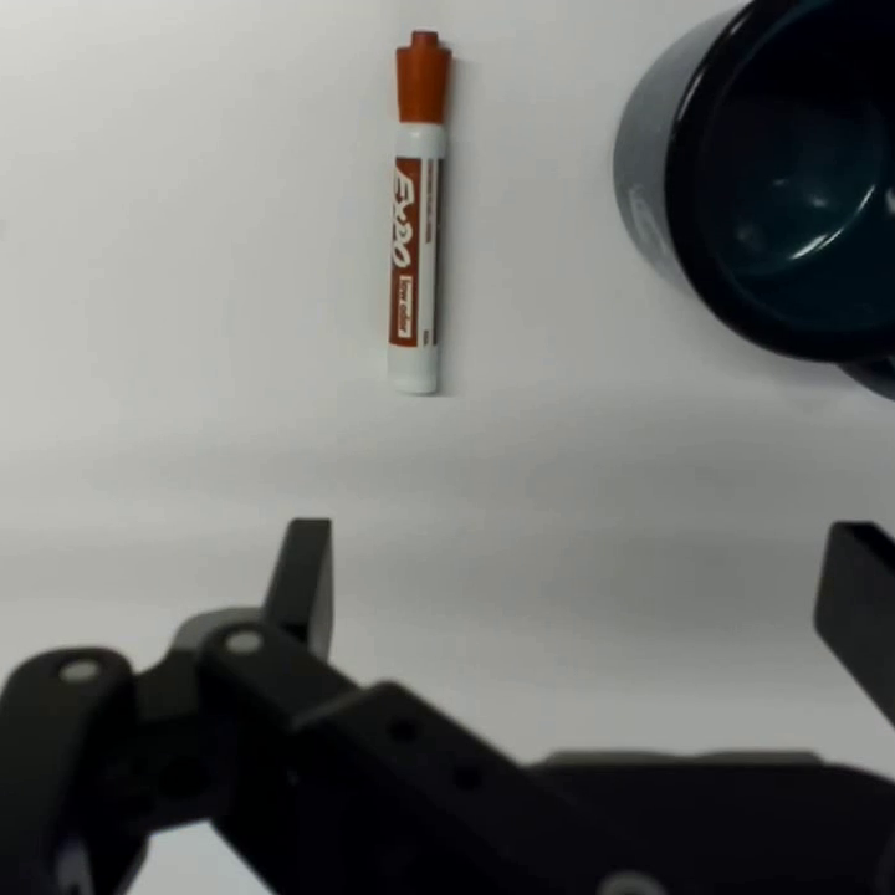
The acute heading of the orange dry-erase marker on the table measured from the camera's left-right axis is 88°.
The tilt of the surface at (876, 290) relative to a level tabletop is 84°.
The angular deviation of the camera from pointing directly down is 19°.
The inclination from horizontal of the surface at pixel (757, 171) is 5°.
